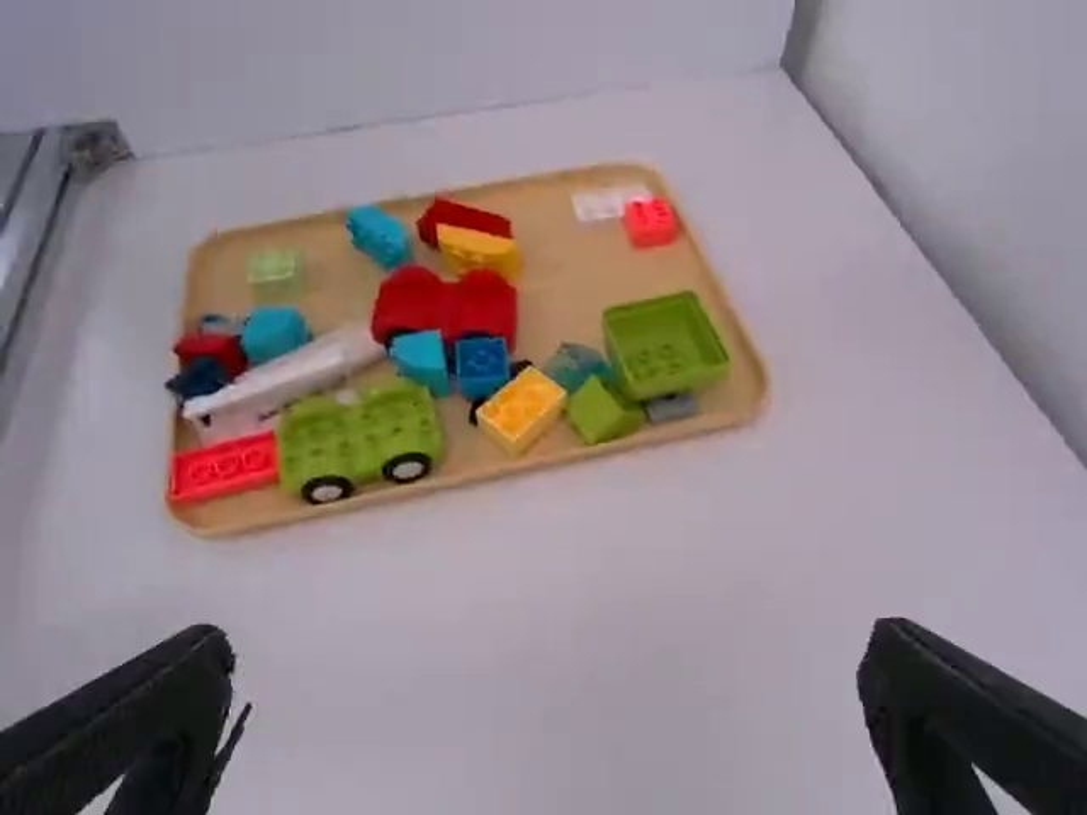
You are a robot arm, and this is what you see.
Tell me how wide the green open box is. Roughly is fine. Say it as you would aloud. Seven centimetres.
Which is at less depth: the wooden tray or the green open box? The green open box.
